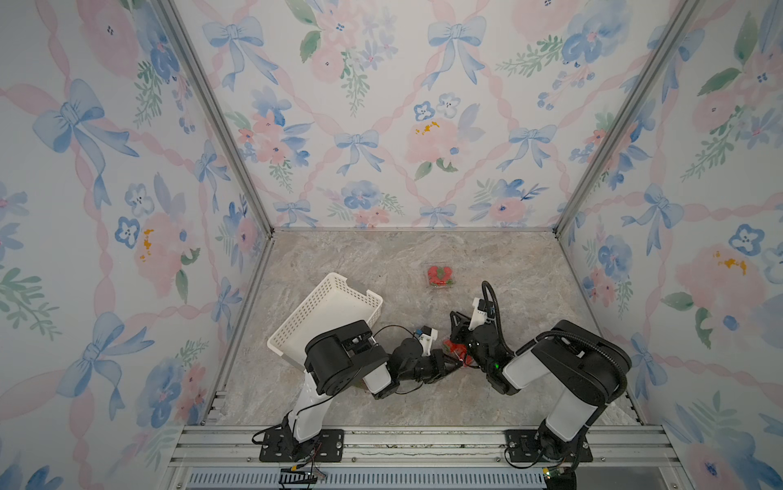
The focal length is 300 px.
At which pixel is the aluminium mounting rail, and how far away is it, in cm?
(383, 459), 74.8 cm
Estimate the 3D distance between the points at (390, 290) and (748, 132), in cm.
91.7
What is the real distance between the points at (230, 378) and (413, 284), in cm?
63.0
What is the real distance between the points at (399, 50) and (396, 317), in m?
0.76
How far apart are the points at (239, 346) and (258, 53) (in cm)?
82.6
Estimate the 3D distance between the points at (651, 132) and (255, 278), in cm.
132.7
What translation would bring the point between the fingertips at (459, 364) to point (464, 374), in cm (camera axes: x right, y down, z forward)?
1.6, 3.2, 1.0
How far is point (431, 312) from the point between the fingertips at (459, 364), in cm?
19.7
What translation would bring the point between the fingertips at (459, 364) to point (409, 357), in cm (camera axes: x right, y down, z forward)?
-14.9, -6.6, -14.4
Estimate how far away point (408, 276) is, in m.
1.09
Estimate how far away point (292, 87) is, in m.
0.86
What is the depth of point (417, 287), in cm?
106.5
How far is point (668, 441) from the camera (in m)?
0.77
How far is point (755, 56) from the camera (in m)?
0.59
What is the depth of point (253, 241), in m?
1.18
